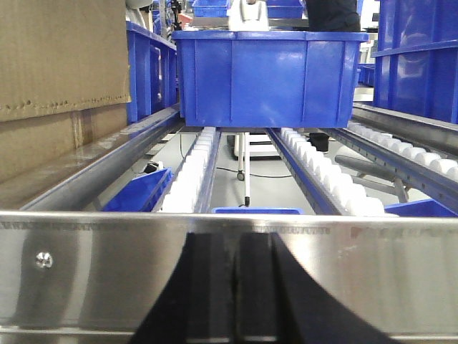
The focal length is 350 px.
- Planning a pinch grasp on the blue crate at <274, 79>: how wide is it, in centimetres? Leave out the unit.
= 17.3
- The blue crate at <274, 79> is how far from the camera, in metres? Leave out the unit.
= 0.659
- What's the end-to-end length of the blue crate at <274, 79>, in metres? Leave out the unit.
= 0.329
